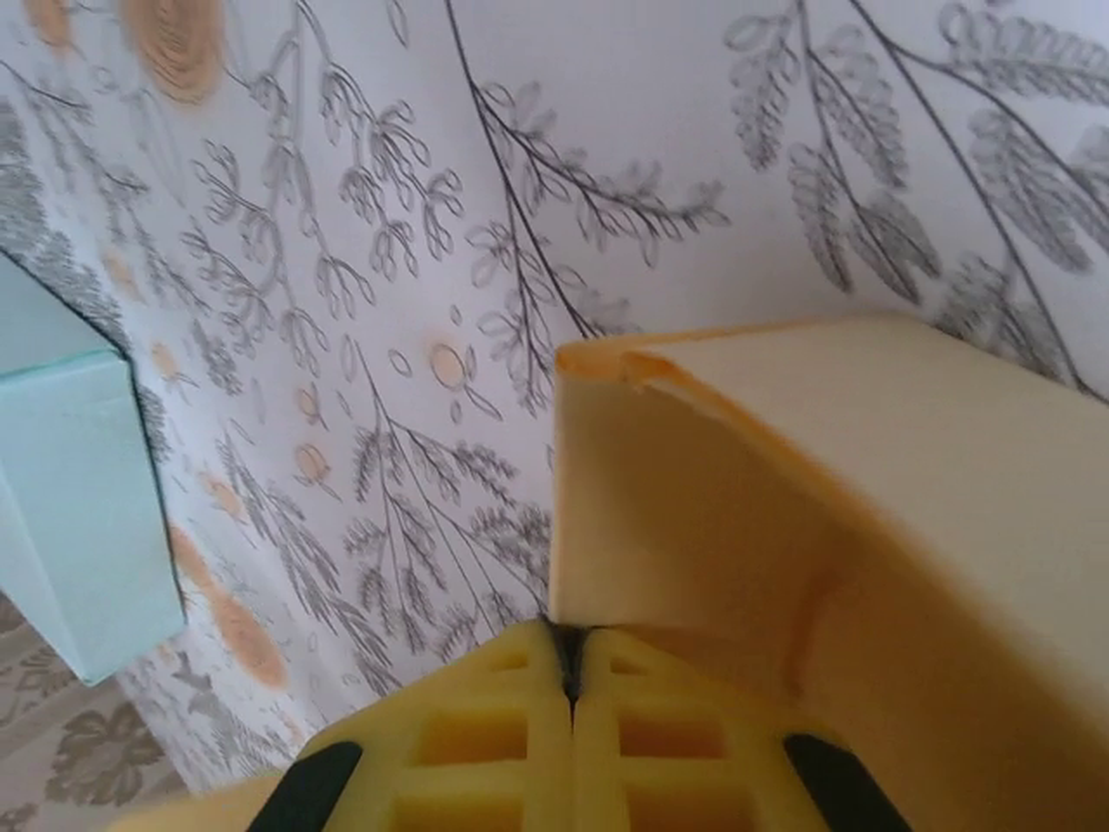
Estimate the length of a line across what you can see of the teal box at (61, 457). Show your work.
Real size ≈ 16.4 cm
Opposite edges: (23, 272), (107, 676)
Size in pixels = √((107 − 23)² + (676 − 272)²) = 413 px
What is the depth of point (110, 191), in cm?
18.4
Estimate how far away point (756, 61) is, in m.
0.079
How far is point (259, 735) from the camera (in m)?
0.307
